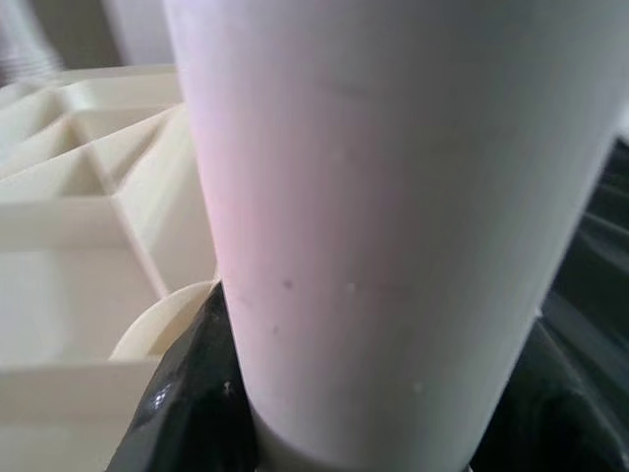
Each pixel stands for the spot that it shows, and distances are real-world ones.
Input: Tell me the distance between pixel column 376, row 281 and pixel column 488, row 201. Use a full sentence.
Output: In the real scene, pixel column 376, row 281 and pixel column 488, row 201 are separated by 2cm, point to point.
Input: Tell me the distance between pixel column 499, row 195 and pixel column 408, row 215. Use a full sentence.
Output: In the real scene, pixel column 499, row 195 and pixel column 408, row 215 are separated by 1cm, point to point.
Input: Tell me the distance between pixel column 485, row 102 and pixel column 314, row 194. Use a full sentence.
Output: In the real scene, pixel column 485, row 102 and pixel column 314, row 194 are separated by 2cm, point to point.
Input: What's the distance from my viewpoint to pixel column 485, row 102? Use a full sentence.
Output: Along the camera's viewing axis, pixel column 485, row 102 is 4cm out.
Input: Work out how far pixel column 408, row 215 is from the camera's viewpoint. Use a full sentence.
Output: By my estimate, pixel column 408, row 215 is 5cm from the camera.
